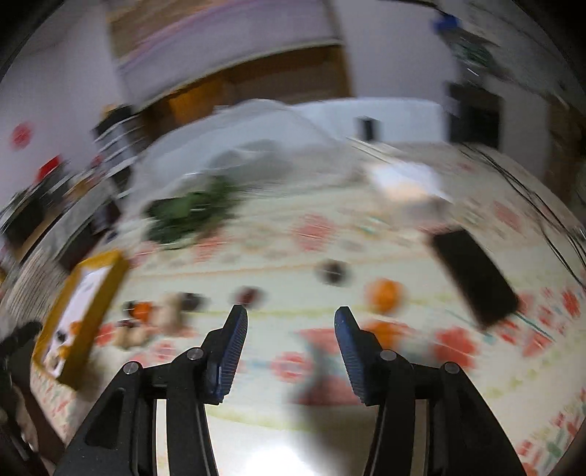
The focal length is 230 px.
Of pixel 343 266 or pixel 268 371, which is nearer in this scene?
pixel 268 371

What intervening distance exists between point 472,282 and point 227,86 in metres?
1.67

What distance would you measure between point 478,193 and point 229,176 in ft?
1.73

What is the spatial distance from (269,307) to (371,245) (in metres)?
0.16

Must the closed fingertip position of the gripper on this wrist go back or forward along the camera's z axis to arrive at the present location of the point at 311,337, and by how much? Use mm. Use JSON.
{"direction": "forward", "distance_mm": 91}

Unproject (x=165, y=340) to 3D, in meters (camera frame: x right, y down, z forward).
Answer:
(-0.165, 0.117, 0.251)

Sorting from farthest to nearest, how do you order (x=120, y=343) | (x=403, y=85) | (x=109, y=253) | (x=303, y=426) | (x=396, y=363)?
(x=403, y=85), (x=109, y=253), (x=120, y=343), (x=303, y=426), (x=396, y=363)

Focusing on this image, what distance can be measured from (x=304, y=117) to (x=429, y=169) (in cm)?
26.7

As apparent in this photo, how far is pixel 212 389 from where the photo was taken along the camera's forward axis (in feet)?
0.21

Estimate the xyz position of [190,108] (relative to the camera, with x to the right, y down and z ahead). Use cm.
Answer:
(-75.2, -109.4, 132.6)

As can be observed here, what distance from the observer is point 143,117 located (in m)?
1.24

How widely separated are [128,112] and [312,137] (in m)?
1.61

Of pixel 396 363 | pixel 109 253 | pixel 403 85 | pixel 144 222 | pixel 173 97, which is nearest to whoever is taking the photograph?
pixel 396 363

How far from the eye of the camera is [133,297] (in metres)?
0.33

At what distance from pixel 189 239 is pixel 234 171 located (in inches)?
6.83

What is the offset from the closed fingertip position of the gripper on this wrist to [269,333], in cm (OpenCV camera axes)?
(-2.3, 5.1, 10.6)

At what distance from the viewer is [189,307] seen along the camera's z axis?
26.9 centimetres

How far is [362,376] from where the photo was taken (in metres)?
0.07

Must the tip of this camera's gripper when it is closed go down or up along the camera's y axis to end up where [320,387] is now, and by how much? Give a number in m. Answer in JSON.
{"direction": "down", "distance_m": 0.087}

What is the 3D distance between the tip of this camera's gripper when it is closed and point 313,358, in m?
0.10

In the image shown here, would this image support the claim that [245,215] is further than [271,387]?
Yes

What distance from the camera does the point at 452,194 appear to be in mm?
339

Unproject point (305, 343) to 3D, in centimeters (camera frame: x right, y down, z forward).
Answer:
(1.6, 9.3, 21.7)

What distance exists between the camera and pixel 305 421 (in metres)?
0.16

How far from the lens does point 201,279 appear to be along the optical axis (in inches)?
12.76

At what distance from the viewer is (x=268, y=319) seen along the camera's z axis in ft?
0.82

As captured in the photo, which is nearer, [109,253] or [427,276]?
[427,276]
